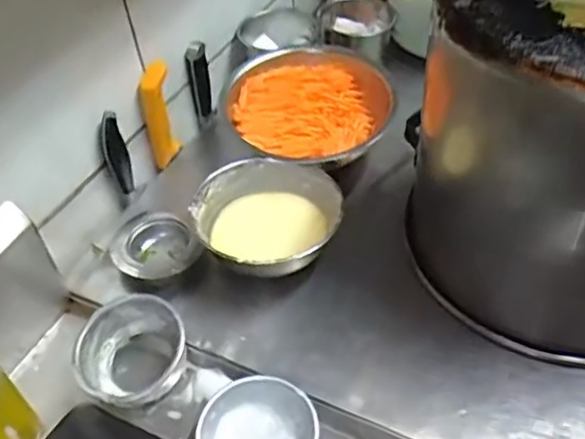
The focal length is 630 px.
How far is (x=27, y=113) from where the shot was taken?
70.7 cm

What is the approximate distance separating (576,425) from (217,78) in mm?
645

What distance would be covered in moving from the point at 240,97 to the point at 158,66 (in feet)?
0.426

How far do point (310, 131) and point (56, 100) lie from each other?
31.8 centimetres

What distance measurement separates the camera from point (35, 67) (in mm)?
699

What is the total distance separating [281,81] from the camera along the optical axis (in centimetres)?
86.3

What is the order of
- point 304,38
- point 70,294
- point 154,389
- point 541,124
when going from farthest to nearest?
point 304,38 > point 70,294 > point 154,389 > point 541,124

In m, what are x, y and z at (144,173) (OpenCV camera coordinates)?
(-0.196, -0.062, 0.843)

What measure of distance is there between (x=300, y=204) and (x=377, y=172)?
0.169 meters

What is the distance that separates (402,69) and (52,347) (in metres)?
0.629

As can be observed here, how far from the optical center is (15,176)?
71.3 centimetres

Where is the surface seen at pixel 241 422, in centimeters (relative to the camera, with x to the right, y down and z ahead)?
(-4.9, 19.5, 60.9)

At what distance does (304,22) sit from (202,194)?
0.372 meters

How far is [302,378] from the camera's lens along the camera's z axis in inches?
24.78

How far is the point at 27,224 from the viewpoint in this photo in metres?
0.641

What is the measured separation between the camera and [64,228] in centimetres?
75.8

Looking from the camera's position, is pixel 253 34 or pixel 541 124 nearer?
pixel 541 124

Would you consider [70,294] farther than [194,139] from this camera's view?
No

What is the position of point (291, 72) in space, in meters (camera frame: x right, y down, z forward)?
(-0.001, -0.204, 0.879)

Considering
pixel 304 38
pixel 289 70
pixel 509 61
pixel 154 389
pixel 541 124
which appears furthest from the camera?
pixel 304 38

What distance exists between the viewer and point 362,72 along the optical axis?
875 millimetres

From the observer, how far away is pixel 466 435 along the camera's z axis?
0.585 meters
